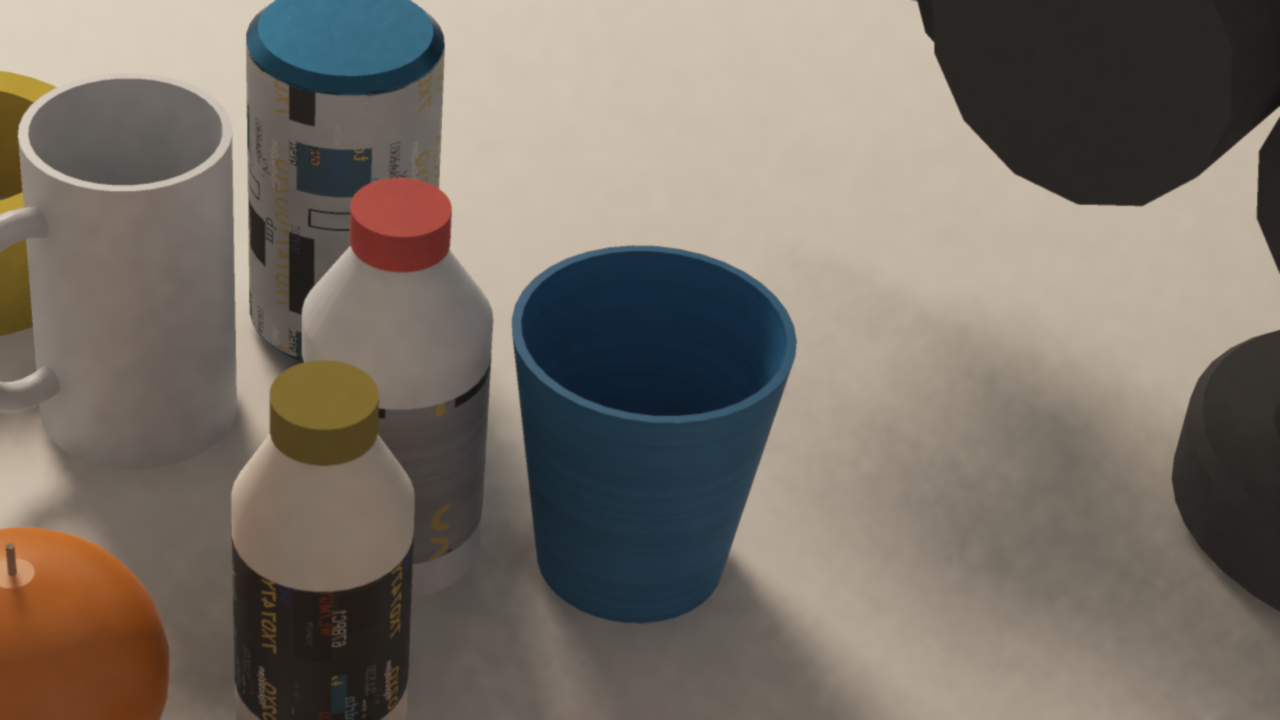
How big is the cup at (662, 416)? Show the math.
Real size ≈ 11.8 cm
Endpoints: (644, 246), (684, 613)
Apparent size = sqrt((684 - 644)^2 + (613 - 246)^2) = 369 px
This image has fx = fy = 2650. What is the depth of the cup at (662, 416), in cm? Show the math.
Depth = focal length * real size / apparent size = 2650 * 11.8 / 369 = 84.7 cm
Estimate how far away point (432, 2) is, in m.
1.131
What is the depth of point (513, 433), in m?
0.914
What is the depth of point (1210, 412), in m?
0.898
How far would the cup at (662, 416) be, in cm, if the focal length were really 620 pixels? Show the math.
Depth = focal length * real size / apparent size = 620 * 11.8 / 369 = 19.8 cm
